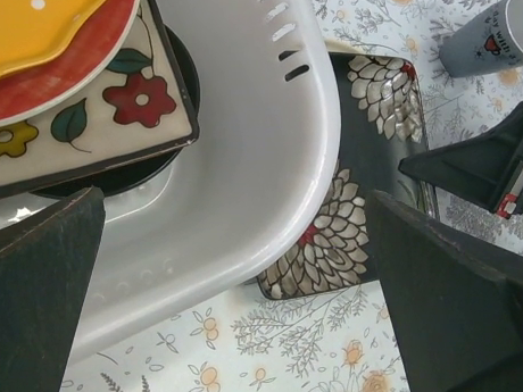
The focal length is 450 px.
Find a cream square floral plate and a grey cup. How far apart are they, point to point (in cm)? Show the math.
Cream square floral plate: at (134, 114), depth ≈ 27.4 cm
Grey cup: at (508, 34), depth ≈ 41.3 cm
Difference across the image ≈ 32.8 cm
Depth difference = 41.3 − 27.4 = 13.9 cm
Straight-line distance = √(difference across the image² + depth difference²) = √(32.8² + 13.9²) = 35.6 cm
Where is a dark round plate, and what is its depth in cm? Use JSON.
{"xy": [116, 181], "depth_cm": 26.9}
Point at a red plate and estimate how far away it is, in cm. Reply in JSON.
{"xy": [23, 96], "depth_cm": 23.8}
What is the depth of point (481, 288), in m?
0.080
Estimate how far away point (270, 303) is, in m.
0.358
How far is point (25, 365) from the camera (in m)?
0.096
